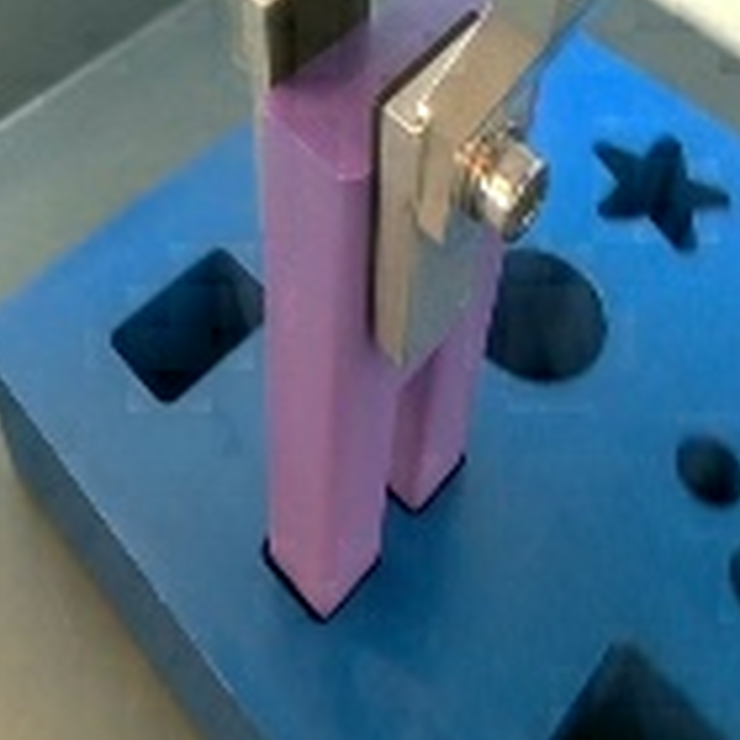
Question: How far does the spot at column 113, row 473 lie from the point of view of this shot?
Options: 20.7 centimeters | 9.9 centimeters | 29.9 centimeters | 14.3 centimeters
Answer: 20.7 centimeters

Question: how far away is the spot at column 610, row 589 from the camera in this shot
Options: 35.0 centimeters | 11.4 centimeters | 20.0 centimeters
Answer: 20.0 centimeters

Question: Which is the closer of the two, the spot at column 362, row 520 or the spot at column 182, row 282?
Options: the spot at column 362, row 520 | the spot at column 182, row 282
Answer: the spot at column 362, row 520

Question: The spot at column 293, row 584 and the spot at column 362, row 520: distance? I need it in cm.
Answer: 2.2 centimeters.

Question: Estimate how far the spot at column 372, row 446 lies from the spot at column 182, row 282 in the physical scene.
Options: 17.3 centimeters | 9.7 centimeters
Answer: 9.7 centimeters

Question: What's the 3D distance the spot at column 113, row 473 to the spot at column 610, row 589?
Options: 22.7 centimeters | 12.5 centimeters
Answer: 12.5 centimeters

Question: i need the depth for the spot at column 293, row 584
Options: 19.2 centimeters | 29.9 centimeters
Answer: 19.2 centimeters

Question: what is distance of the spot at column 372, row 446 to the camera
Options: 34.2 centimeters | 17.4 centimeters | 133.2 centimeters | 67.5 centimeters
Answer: 17.4 centimeters

